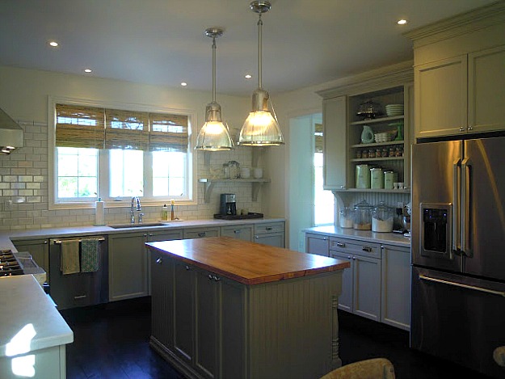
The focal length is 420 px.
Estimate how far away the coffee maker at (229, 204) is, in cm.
591.0
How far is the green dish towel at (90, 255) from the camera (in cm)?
437.1
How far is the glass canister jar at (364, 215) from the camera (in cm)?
478.5
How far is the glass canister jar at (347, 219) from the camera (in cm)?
491.8
